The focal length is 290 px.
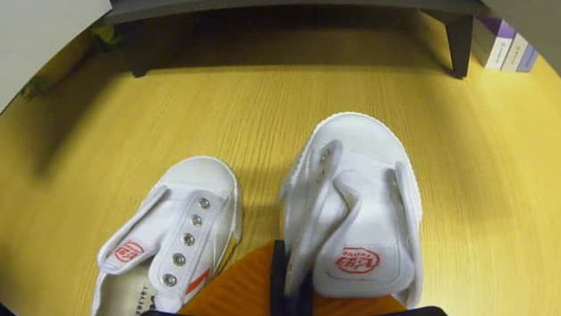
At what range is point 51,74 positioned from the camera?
15.00 inches

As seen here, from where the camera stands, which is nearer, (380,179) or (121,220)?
(380,179)

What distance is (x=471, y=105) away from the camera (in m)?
0.290

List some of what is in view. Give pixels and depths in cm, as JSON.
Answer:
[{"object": "desk", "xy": [518, 218], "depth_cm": 19.9}]

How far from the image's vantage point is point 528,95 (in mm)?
288

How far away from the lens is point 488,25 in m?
0.291

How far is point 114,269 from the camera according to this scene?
135mm

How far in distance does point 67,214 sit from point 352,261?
29.9 centimetres

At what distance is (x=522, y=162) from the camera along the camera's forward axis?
233 mm

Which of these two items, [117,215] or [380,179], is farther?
[117,215]

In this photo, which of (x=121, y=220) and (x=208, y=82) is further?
(x=208, y=82)

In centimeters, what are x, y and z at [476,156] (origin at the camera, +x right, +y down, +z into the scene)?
(20.4, 0.6, 24.9)

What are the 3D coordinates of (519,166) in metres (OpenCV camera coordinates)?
(0.258, 0.024, 0.231)

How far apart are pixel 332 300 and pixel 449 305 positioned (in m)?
0.151

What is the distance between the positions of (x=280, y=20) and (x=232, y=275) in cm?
46.7

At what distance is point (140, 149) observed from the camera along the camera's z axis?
0.297 meters

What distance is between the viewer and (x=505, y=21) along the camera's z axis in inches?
6.97

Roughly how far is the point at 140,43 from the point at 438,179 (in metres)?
0.428
